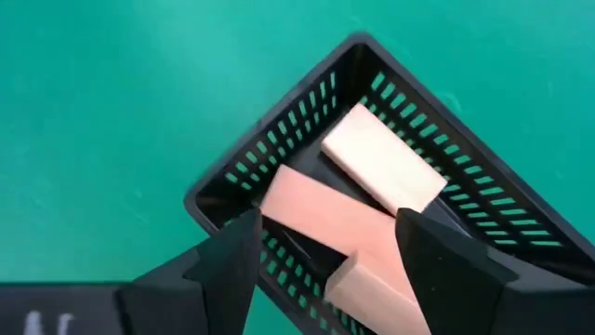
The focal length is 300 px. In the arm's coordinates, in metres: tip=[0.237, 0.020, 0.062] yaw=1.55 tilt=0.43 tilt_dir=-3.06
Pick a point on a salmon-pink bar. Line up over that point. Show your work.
Salmon-pink bar: pixel (321, 216)
Spot straight below the gripper: (322, 211)
Gap right in the picture ≈ -0.001 m
Gap up in the picture ≈ -0.002 m
Picture right, in the arm's axes = (cos(yaw), sin(yaw)) = (cos(1.55), sin(1.55)) = (0.021, 1.000)
Picture up, in the arm's axes = (-sin(yaw), cos(yaw)) = (-1.000, 0.021)
Move = gap right * picture right + gap up * picture up = -0.001 * (0.021, 1.000) + (-0.002) * (-1.000, 0.021) = (0.002, -0.001) m
Goal = tip + move = (0.237, 0.020) + (0.002, -0.001) = (0.239, 0.019) m
Distance to move = sqrt(0.002^2 + (-0.001)^2) = 0.002 m
Lined up before the move (within 0.02 m)? 0.002 < 0.02, so yes
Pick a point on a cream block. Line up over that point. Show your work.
Cream block: pixel (381, 167)
Spot straight below the gripper: (322, 211)
Gap right in the picture ≈ 0.030 m
Gap up in the picture ≈ 0.023 m
Picture right, in the arm's axes = (cos(yaw), sin(yaw)) = (cos(1.55), sin(1.55)) = (0.021, 1.000)
Picture up, in the arm's axes = (-sin(yaw), cos(yaw)) = (-1.000, 0.021)
Move = gap right * picture right + gap up * picture up = 0.030 * (0.021, 1.000) + 0.023 * (-1.000, 0.021) = (-0.022, 0.030) m
Goal = tip + move = (0.237, 0.020) + (-0.022, 0.030) = (0.215, 0.050) m
Distance to move = sqrt((-0.022)^2 + 0.030^2) = 0.037 m
Lined up before the move (within 0.02 m)? 0.037 >= 0.02, so no
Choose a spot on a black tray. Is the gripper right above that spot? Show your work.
Black tray: pixel (483, 214)
Spot straight below the gripper: (322, 211)
Gap right in the picture ≈ 0.085 m
Gap up in the picture ≈ -0.001 m
Picture right, in the arm's axes = (cos(yaw), sin(yaw)) = (cos(1.55), sin(1.55)) = (0.021, 1.000)
Picture up, in the arm's axes = (-sin(yaw), cos(yaw)) = (-1.000, 0.021)
Move = gap right * picture right + gap up * picture up = 0.085 * (0.021, 1.000) + (-0.001) * (-1.000, 0.021) = (0.003, 0.085) m
Goal = tip + move = (0.237, 0.020) + (0.003, 0.085) = (0.240, 0.105) m
Distance to move = sqrt(0.003^2 + 0.085^2) = 0.085 m
Lined up (within 0.02 m)? 0.085 >= 0.02, so no
